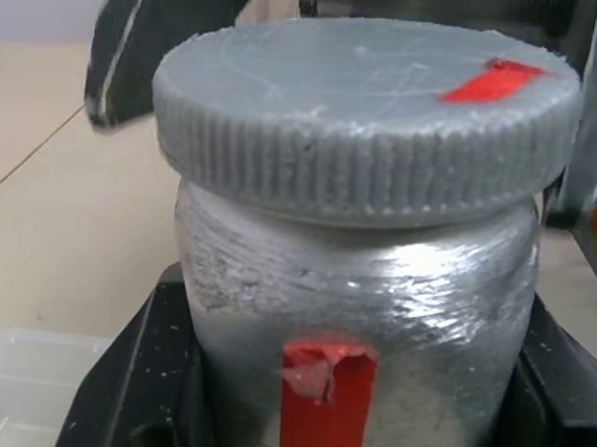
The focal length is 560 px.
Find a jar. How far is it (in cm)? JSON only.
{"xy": [418, 233], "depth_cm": 5.4}
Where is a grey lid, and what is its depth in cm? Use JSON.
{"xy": [354, 90], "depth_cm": 5.6}
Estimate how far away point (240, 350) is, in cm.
6.3
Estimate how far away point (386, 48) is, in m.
0.068
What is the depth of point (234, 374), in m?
0.065
